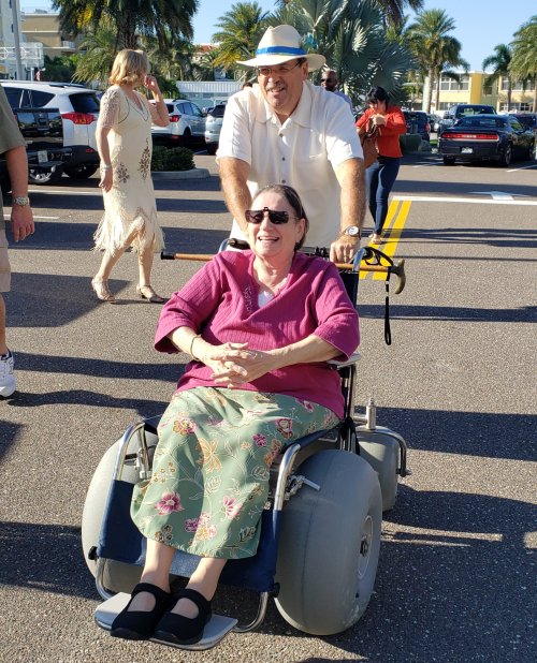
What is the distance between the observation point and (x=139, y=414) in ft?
17.0

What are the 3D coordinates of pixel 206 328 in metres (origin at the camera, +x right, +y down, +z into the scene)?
(-0.25, -0.01, 3.57)

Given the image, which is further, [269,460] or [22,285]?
[22,285]

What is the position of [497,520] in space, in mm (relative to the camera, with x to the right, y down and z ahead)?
(1033, 854, 3953)

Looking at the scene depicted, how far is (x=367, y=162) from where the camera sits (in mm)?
10297

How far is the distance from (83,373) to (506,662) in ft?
12.2

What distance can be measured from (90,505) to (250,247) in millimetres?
1249

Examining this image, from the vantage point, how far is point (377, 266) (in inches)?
155

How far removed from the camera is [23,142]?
16.1 ft

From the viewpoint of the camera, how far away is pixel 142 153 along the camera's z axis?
7.54 meters

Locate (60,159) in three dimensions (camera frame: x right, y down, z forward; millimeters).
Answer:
(-3798, -3150, 16031)

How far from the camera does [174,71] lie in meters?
78.6

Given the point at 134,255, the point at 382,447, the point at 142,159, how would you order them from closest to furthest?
1. the point at 382,447
2. the point at 142,159
3. the point at 134,255

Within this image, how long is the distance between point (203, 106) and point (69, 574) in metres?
50.4

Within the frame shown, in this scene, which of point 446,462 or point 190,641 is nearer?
point 190,641

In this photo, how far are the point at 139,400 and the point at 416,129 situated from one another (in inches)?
1227

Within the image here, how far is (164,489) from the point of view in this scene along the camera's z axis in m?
2.92

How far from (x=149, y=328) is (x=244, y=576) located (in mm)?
4339

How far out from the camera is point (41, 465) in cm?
443

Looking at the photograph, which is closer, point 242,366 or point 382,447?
point 242,366

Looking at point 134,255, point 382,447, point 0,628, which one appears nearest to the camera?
point 0,628

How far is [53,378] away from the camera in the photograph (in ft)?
19.1

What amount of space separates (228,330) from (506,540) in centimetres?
152
